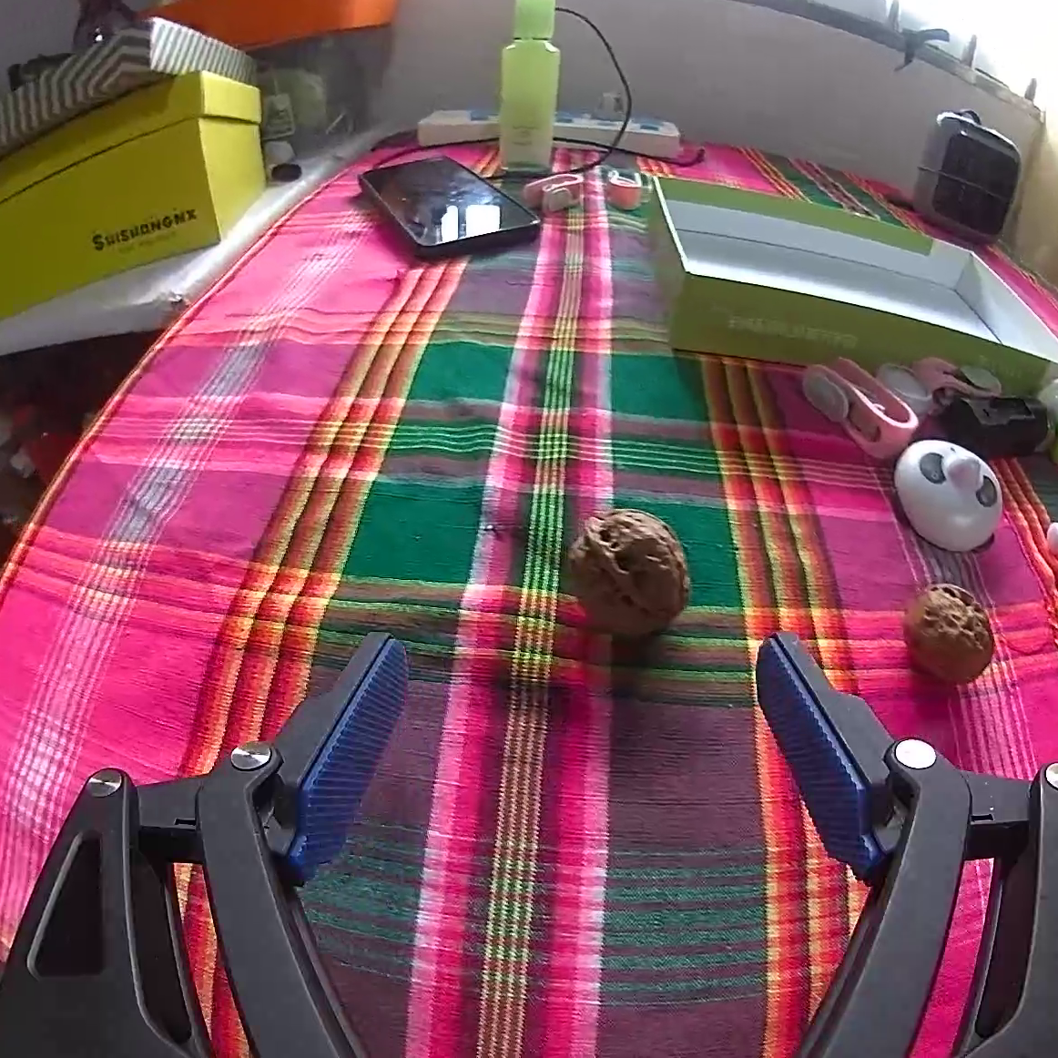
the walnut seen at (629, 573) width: 2.9 centimetres
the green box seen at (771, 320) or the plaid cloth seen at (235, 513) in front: The plaid cloth
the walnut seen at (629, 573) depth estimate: 12.8 centimetres
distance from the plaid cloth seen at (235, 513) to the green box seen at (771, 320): 21.1 centimetres
